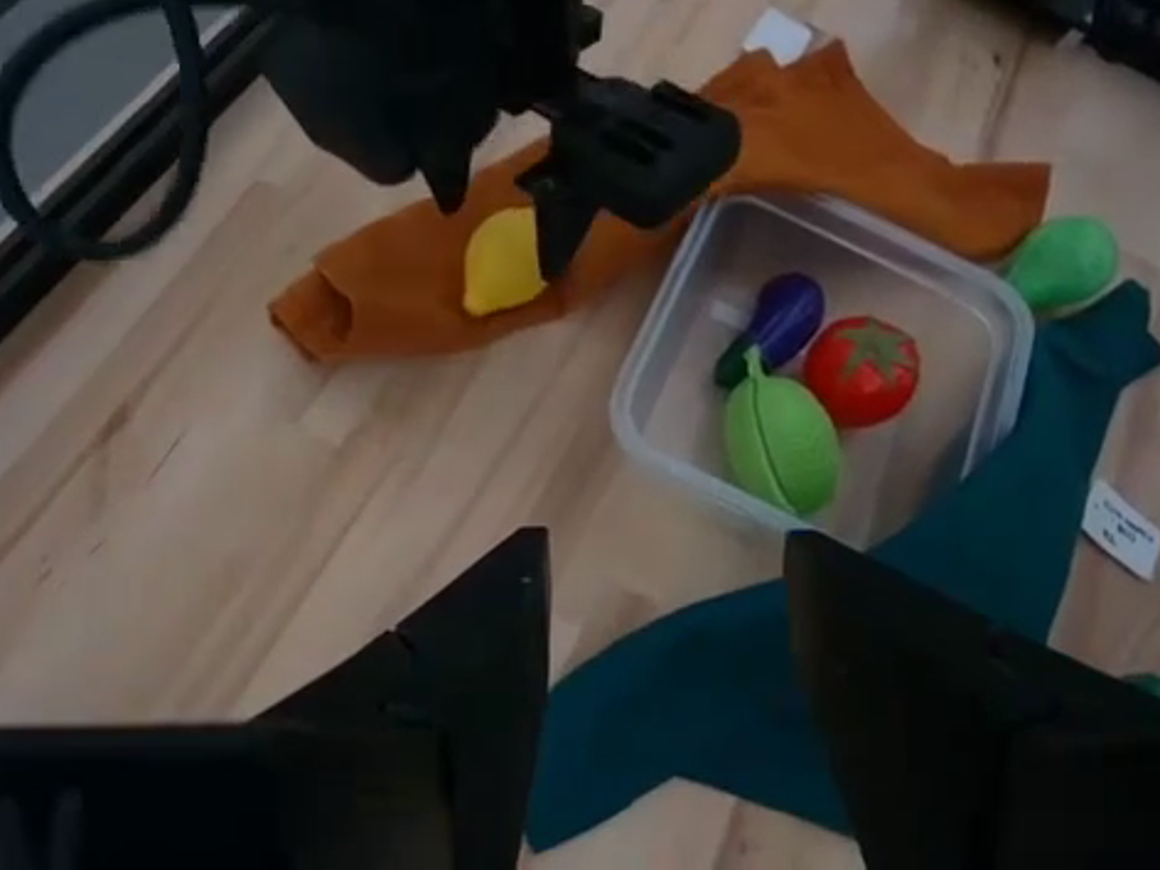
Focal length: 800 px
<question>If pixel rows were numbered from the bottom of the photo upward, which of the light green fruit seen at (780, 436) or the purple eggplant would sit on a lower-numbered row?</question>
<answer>the light green fruit</answer>
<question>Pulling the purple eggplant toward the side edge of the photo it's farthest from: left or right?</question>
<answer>left</answer>
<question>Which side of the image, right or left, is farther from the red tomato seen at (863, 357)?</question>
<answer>left</answer>
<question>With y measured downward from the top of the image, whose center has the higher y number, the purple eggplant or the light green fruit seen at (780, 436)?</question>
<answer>the light green fruit</answer>
